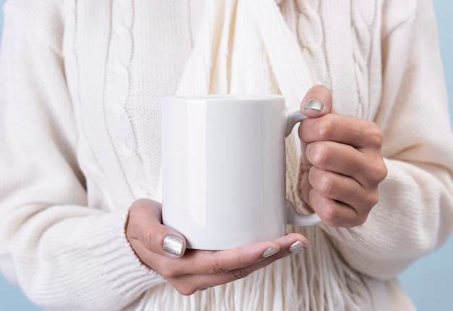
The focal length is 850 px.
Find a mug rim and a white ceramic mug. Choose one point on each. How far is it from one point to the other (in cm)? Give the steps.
Mug rim: pixel (229, 96), depth ~ 57.6 cm
White ceramic mug: pixel (227, 169), depth ~ 54.6 cm
Difference across the image ~ 4.8 cm
Depth difference = 57.6 - 54.6 = 3.0 cm
Distance = sqrt(difference across the image**2 + depth difference**2) = sqrt(4.8**2 + 3.0**2) = 5.7 cm
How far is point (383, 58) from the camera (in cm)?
76.3
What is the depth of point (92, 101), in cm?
74.0
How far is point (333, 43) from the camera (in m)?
0.727
